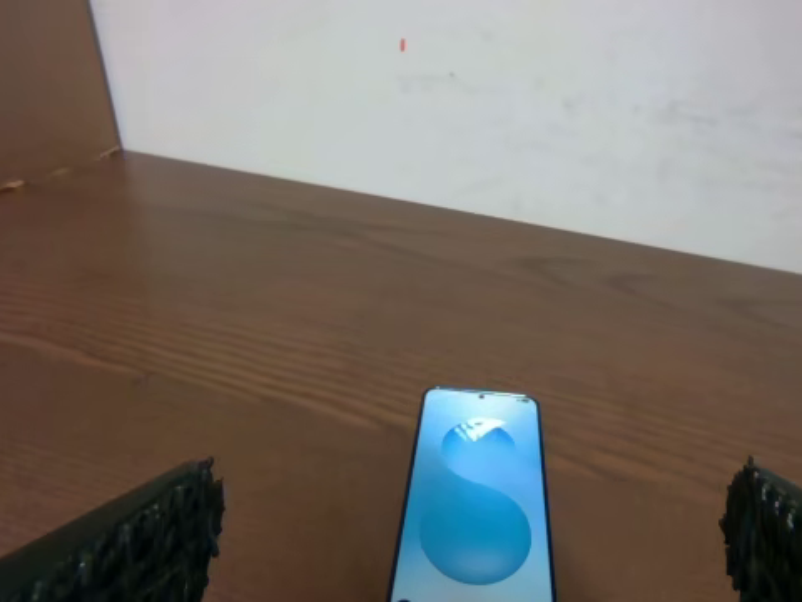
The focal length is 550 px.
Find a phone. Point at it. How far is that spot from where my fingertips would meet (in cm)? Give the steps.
Where the fingertips would meet: pixel (472, 494), depth ≈ 9.5 cm
Phone: pixel (477, 535), depth ≈ 26.5 cm
Forward = object depth - fingertip depth = 26.5 - 9.5 = 17.0 cm
Right of the fingertips ≈ 0.0 cm
Down from the fingertips ≈ 8.1 cm
Total distance = √(forward² + right² + down²) = √(17.0² + 0.0² + 8.1²) = 18.8 cm
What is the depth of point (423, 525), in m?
0.27
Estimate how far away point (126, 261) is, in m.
0.45
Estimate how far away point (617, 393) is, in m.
0.38
